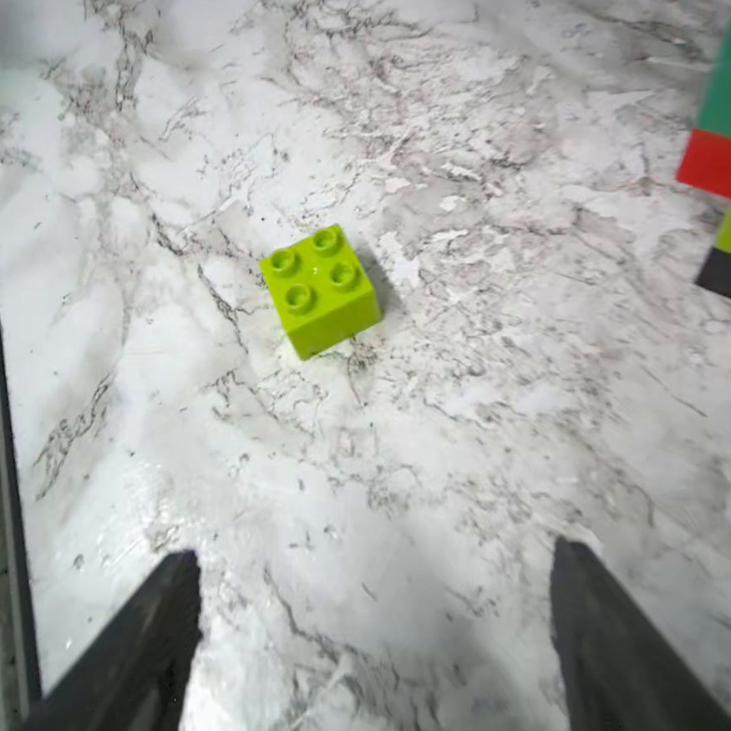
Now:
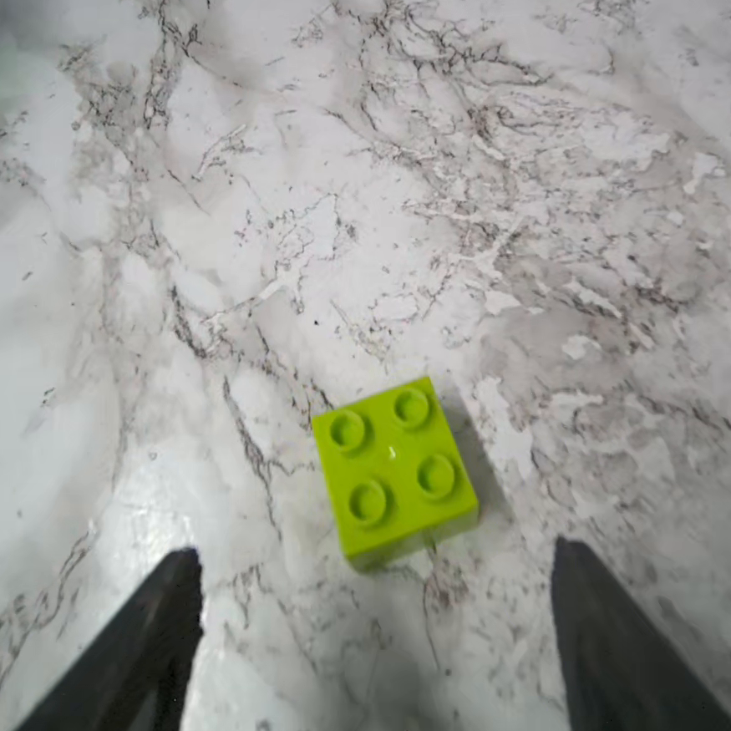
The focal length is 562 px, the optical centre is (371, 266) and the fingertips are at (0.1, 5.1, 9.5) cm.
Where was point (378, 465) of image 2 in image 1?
[305, 277]
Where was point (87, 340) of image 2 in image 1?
[90, 258]
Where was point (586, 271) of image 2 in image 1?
[456, 155]
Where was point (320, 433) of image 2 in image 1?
[265, 270]
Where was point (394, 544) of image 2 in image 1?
[323, 333]
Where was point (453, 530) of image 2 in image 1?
[365, 324]
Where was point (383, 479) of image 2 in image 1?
[308, 283]
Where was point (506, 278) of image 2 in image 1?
[400, 168]
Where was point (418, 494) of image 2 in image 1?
[332, 286]
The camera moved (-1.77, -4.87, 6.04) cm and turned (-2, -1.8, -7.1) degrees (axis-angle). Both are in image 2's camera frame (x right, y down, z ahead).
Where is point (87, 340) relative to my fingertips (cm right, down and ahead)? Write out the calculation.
Match in image 1: (90, 258)
Lens distortion: small
With the camera's turn undone = (90, 258) rotated by (2, 1.8, 7.1) degrees = (115, 206)
Disparity in y = 206 - 340 = -134 px
Pixels from centre = 206 - 266 = -60 px
Depth = (focal length * move down - pixels from centre * move ahead) / disparity = (562 * (-4.87) - (-60) * 6.04) / (-134) = (-2736.94 - (-362.4)) / (-134) = -2374.54 / (-134) = 17.7 cm
Right of the camera = (x - centre x) * depth / focal length = (87 - 371) * 17.7 / 562 = -8.9 cm
Down from the camera = (y - centre y) * depth / focal length = (340 - 266) * 17.7 / 562 = 2.3 cm
From the fingertips = (right, down, depth) - fingertips = (-8.9, 2.3, 17.7) - (0.1, 5.1, 9.5) = (-9.0, -2.8, 8.2) cm
Is that point where the fingertips would close? no
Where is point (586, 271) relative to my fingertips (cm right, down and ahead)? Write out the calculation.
Match in image 1: (456, 155)
Lens distortion: small, but non-square pixels can throw off triangulation
Depth: about 17.7 cm
Right of the camera = (x - centre x) * depth / focal length = (586 - 371) * 17.7 / 562 = 6.8 cm
Down from the camera = (y - centre y) * depth / focal length = (271 - 266) * 17.7 / 562 = 0.2 cm
From the fingertips = (right, down, depth) - fingertips = (6.8, 0.2, 17.7) - (0.1, 5.1, 9.5) = (6.7, -4.9, 8.2) cm
Is that point where the fingertips would close? no
